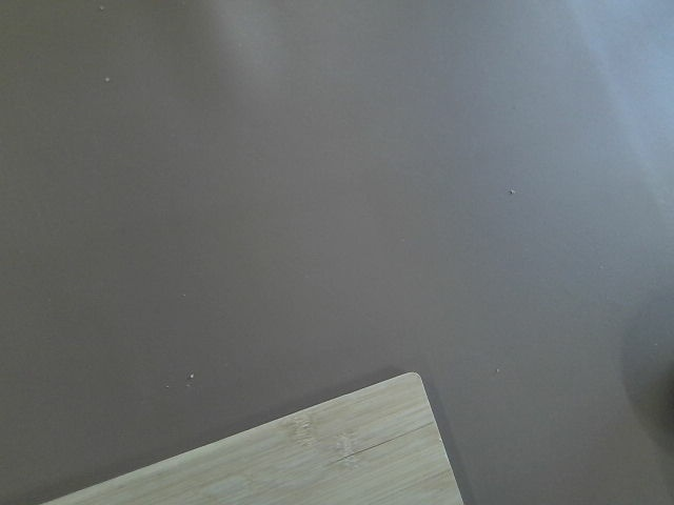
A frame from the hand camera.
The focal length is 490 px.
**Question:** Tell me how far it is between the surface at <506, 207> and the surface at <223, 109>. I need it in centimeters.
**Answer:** approx 23.1 cm

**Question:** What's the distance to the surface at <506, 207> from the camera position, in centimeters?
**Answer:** 39.4 cm or so.

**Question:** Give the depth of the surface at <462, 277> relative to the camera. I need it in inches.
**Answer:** The depth is 14.6 in.

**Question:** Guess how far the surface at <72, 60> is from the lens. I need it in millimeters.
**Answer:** 336 mm from the camera.

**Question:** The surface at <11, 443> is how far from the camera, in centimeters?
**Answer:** The depth is 27.6 cm.

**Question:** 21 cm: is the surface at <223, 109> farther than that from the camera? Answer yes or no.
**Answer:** Yes

